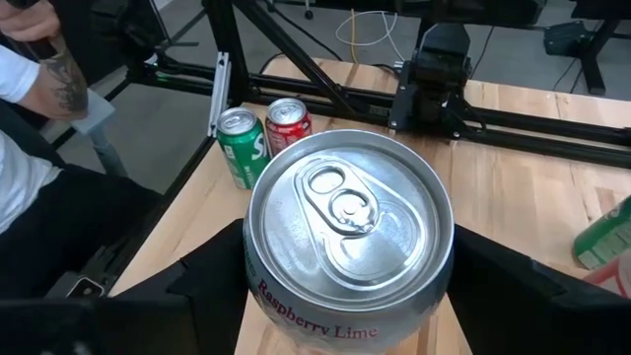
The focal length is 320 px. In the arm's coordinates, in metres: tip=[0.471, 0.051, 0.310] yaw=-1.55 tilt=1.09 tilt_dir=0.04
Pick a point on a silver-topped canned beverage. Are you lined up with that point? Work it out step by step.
Silver-topped canned beverage: pixel (347, 213)
Spot straight below the gripper: (352, 231)
Gap right in the picture ≈ -0.003 m
Gap up in the picture ≈ -0.010 m (measured parallel to the ground, though from here the point appears above the landing spot)
Picture right, in the arm's axes = (cos(yaw), sin(yaw)) = (cos(-1.55), sin(-1.55)) = (0.021, -1.000)
Picture up, in the arm's axes = (-sin(yaw), cos(yaw)) = (1.000, 0.021)
Move = gap right * picture right + gap up * picture up = -0.003 * (0.021, -1.000) + (-0.010) * (1.000, 0.021) = (-0.010, 0.003) m
Goal = tip + move = (0.471, 0.051) + (-0.010, 0.003) = (0.461, 0.054) m
Length of the move = sqrt((-0.010)^2 + 0.003^2) = 0.010 m
Lined up (within 0.02 m)? 0.010 < 0.02, so yes
